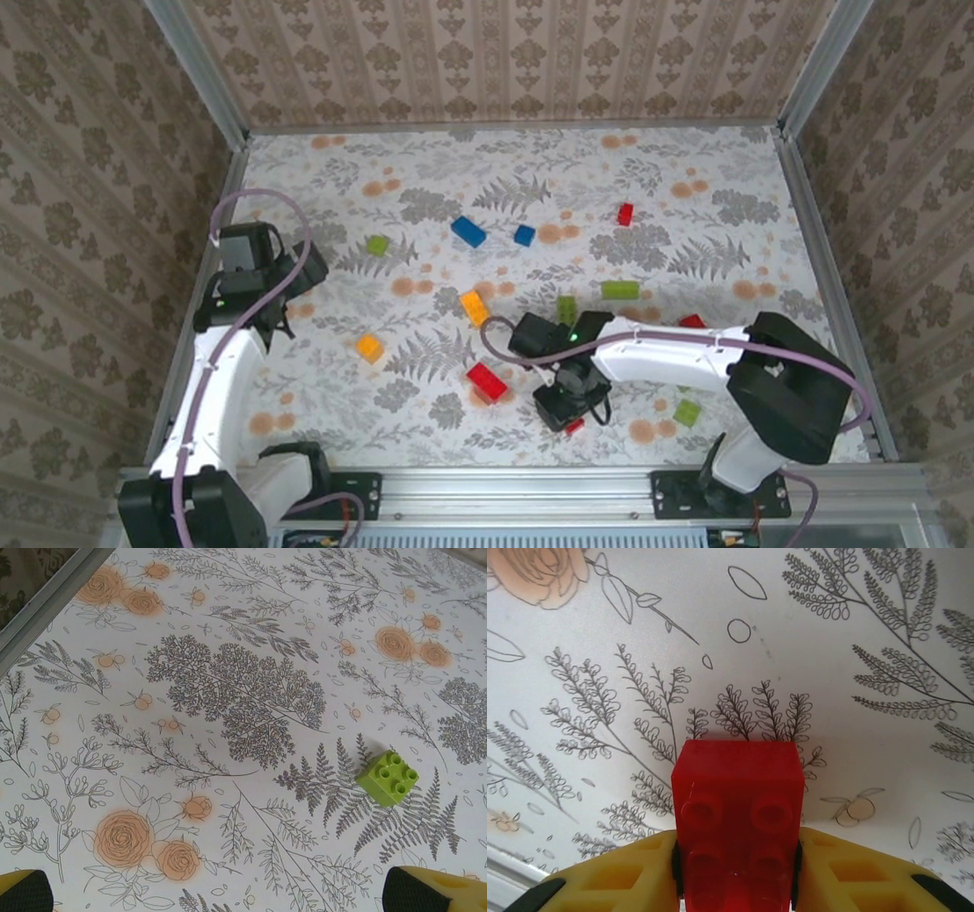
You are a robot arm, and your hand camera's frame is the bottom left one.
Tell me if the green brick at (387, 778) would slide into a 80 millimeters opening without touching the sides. Yep.
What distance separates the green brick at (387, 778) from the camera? About 25.9 centimeters.
